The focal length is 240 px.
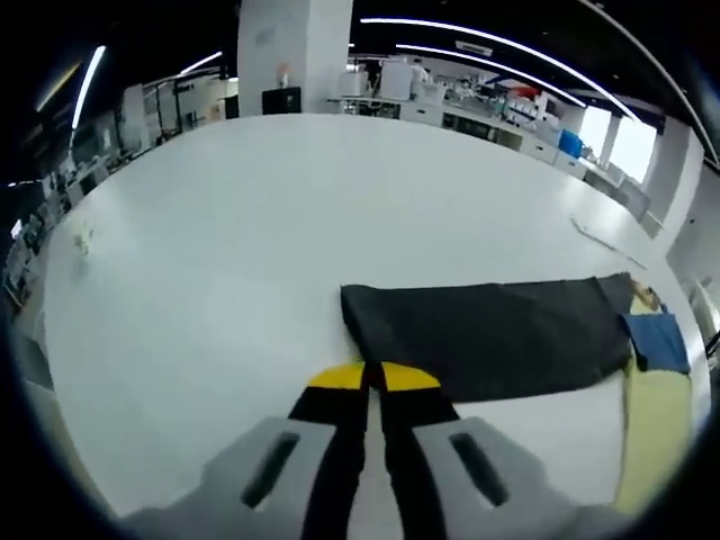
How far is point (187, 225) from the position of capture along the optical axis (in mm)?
243

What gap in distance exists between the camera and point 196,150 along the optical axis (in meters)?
0.547

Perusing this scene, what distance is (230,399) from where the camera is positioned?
0.370 ft

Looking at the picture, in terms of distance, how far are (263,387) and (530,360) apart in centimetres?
19.0

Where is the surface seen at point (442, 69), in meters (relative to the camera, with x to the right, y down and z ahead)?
(1.903, -5.163, 4.469)

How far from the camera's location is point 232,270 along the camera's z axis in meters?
0.194

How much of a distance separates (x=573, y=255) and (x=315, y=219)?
1.186ft

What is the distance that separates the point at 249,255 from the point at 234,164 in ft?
1.046

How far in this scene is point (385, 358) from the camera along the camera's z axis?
143 mm

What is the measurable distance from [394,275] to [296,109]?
2.395 metres

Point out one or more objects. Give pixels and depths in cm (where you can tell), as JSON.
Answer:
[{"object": "thin strip", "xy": [606, 242]}, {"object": "table", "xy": [248, 248], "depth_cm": 21.8}]

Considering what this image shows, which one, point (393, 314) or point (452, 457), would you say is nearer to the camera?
point (452, 457)

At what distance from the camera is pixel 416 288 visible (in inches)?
7.66

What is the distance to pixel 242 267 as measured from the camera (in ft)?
0.649

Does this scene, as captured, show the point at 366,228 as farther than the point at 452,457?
Yes

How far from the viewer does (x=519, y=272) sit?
218mm

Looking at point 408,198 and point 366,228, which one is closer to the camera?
point 366,228

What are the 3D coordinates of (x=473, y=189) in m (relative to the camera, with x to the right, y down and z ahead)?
(0.174, -0.128, 0.364)
